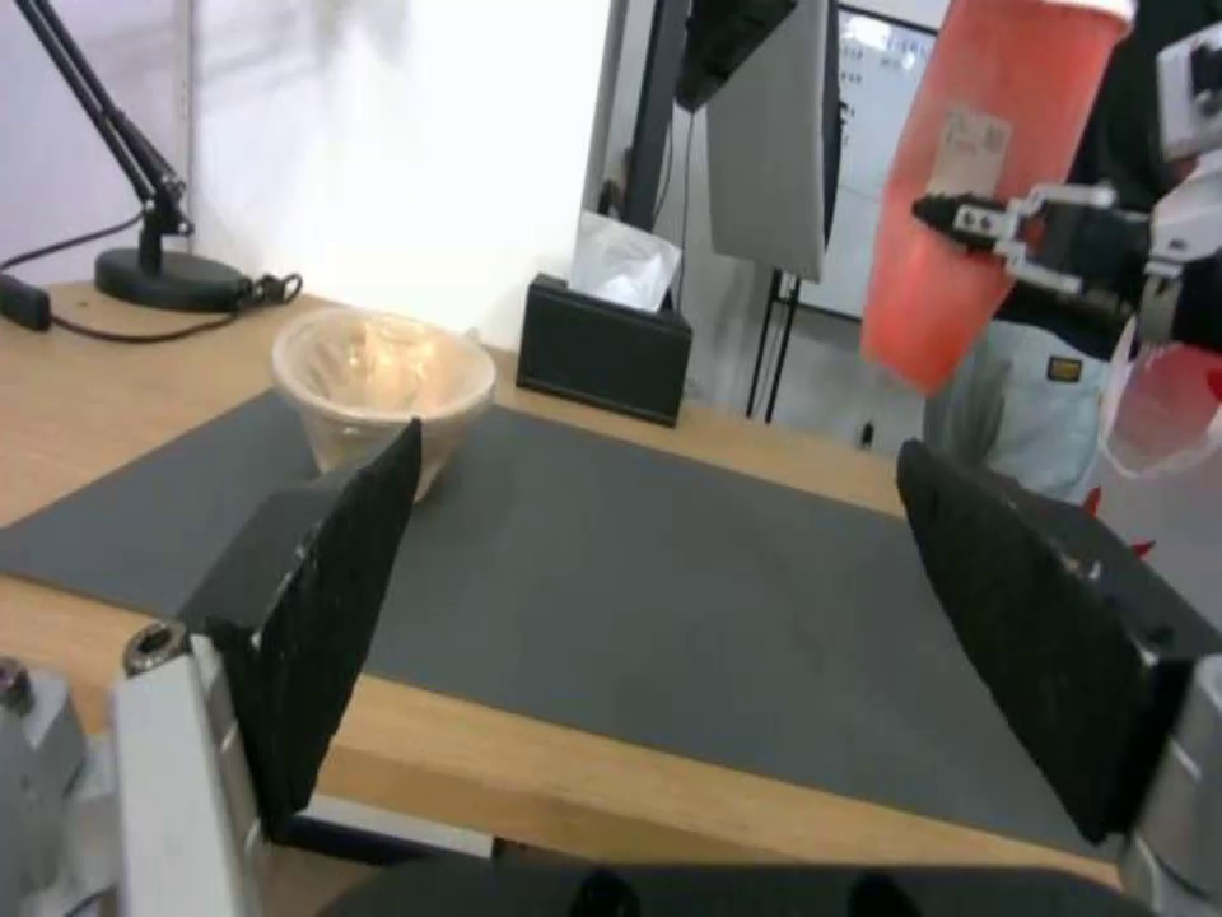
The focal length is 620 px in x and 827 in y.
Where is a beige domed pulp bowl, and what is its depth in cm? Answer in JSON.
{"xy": [358, 373], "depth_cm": 48.9}
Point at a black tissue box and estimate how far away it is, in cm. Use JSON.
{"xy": [592, 352], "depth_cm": 71.0}
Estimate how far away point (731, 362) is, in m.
3.002
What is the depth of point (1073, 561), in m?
0.086
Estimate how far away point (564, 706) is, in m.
0.302
